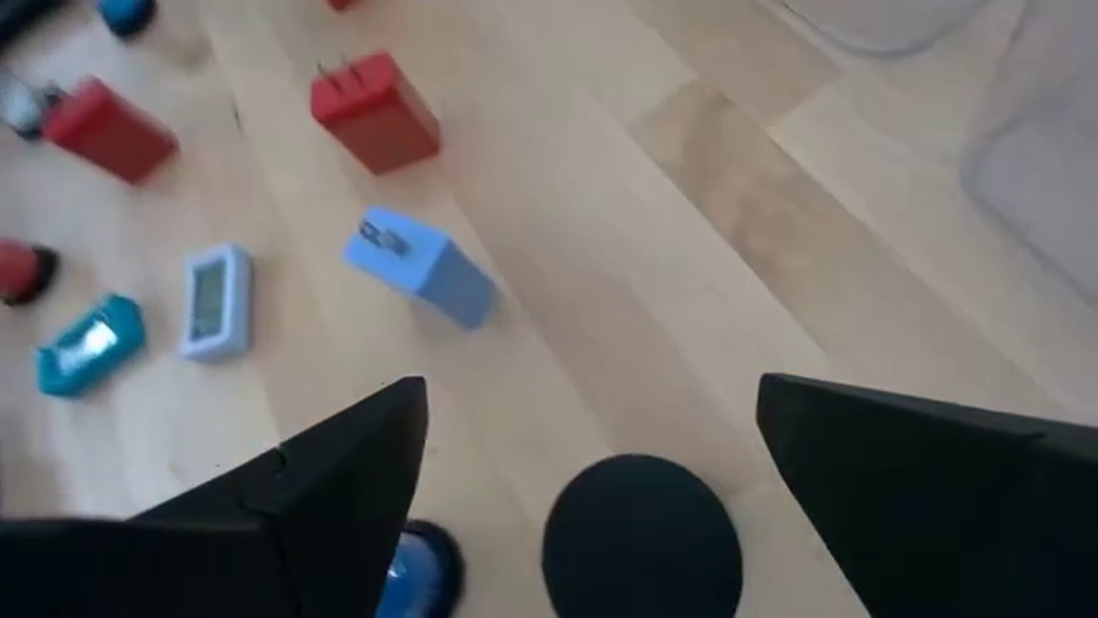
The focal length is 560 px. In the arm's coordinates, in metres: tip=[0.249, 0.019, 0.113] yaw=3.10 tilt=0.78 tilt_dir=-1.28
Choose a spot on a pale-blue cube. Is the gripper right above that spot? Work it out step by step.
Pale-blue cube: at (398, 248)
Going straight down, the gripper lands at: (674, 465)
Gap right in the image ~ -0.099 m
Gap up in the image ~ 0.084 m
Image right, in the arm's axes = (cos(yaw), sin(yaw)) = (cos(3.10), sin(3.10)) = (-0.999, 0.042)
Image up, in the arm's axes = (-sin(yaw), cos(yaw)) = (-0.042, -0.999)
Move = gap right * image right + gap up * image up = -0.099 * (-0.999, 0.042) + 0.084 * (-0.042, -0.999) = (0.095, -0.088) m
New position = tip + move = (0.249, 0.019) + (0.095, -0.088) = (0.344, -0.069) m
Length of the move = sqrt(0.095**2 + (-0.088)**2) = 0.129 m
Lined up (within 0.02 m)? 0.129 >= 0.02, so no
